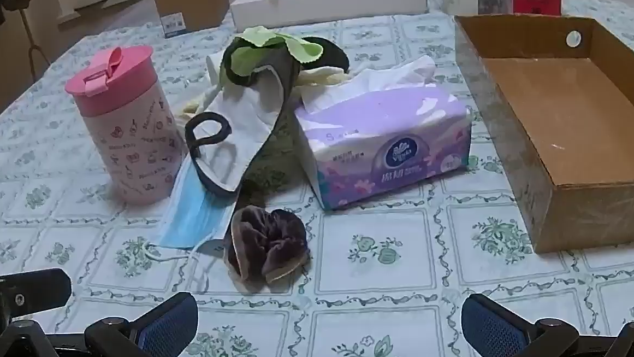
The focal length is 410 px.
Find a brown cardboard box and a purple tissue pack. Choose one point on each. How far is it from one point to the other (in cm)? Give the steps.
Brown cardboard box: at (608, 157), depth ≈ 33.2 cm
Purple tissue pack: at (362, 147), depth ≈ 30.0 cm
Difference across the image ≈ 24.8 cm
Depth difference = 33.2 − 30.0 = 3.2 cm
Straight-line distance = √(difference across the image² + depth difference²) = √(24.8² + 3.2²) = 25.0 cm
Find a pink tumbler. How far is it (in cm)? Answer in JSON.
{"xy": [122, 105], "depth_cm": 31.7}
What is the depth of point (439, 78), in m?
0.476
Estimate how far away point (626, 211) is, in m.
0.237
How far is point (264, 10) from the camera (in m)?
0.679
